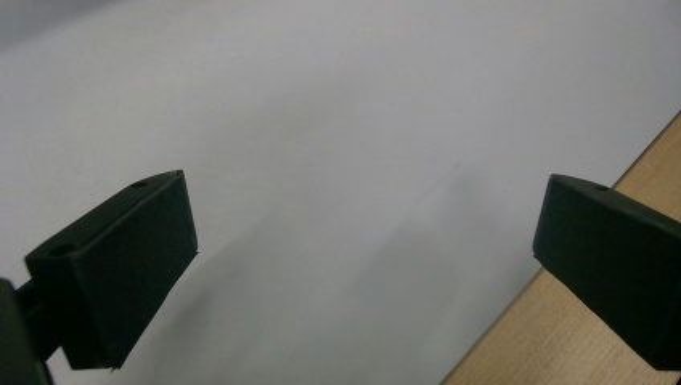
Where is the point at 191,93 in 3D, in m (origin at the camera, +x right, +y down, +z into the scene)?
(-0.060, -0.040, 0.143)

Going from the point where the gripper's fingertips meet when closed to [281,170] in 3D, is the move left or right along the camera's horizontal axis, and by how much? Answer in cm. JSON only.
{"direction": "left", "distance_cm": 3.2}

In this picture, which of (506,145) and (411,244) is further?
(506,145)

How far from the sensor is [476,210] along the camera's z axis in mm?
128

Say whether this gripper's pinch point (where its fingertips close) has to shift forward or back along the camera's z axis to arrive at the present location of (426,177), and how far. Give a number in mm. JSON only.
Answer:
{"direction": "forward", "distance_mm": 20}

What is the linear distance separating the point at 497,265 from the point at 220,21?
158 mm

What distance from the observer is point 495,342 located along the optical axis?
0.109 m

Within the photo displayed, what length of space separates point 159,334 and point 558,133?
166mm

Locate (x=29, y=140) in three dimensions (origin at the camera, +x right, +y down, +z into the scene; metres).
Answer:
(-0.115, -0.019, 0.128)

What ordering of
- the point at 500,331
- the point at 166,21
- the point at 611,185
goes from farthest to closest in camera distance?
1. the point at 166,21
2. the point at 611,185
3. the point at 500,331

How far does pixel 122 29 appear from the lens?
156 mm

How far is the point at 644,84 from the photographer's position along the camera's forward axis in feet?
0.532

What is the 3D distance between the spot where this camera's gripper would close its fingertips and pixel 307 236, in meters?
0.024

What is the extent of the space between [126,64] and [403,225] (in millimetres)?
134

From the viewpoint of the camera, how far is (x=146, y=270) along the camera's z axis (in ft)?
0.228

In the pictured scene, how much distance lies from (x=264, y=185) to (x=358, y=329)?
0.059 m

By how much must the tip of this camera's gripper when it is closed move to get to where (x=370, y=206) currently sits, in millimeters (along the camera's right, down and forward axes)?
(1, -2, 13)

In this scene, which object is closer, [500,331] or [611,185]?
[500,331]

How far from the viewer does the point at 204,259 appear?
0.113 metres

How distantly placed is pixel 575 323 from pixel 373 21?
15.1 cm

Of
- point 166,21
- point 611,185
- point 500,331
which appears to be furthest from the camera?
point 166,21

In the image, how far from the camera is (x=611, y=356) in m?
0.110

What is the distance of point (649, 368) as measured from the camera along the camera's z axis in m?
0.111

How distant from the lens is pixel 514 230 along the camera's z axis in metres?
0.125

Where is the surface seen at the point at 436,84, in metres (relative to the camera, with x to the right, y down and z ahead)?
(0.043, -0.048, 0.154)

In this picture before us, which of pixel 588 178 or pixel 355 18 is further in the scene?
pixel 355 18

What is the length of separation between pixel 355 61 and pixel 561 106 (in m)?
0.093
